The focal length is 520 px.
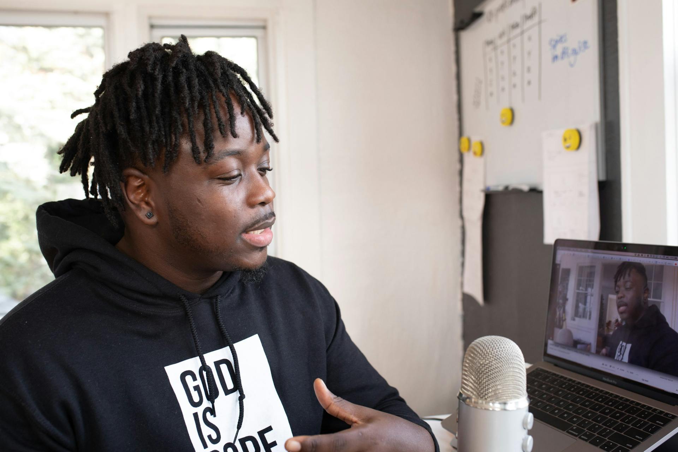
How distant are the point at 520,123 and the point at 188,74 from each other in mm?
1259

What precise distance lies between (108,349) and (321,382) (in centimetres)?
38

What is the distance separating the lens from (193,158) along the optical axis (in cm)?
92

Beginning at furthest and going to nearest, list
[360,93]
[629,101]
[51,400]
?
[360,93], [629,101], [51,400]

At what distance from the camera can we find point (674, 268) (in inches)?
34.6

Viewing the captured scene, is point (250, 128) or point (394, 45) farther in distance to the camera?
point (394, 45)

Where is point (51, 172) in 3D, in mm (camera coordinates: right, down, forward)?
(-1227, -228, 2232)

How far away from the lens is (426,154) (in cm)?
242

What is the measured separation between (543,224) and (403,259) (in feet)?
2.62

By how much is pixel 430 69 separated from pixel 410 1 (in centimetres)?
32

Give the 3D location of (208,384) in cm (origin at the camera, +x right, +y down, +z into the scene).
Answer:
(-23, 28, 94)

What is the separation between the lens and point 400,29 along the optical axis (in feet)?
7.80

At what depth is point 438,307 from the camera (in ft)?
8.11

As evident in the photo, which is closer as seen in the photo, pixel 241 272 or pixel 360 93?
pixel 241 272

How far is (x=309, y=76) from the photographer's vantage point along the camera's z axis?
2.29 meters

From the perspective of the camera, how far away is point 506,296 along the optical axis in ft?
6.66

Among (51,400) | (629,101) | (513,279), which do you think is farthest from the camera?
(513,279)

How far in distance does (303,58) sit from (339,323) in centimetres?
145

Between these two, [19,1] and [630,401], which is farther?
[19,1]

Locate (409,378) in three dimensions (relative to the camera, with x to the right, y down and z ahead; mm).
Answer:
(328, 712, 2451)

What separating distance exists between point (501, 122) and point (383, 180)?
2.04 ft

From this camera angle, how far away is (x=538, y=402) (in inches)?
39.6

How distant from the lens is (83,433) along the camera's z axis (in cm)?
84
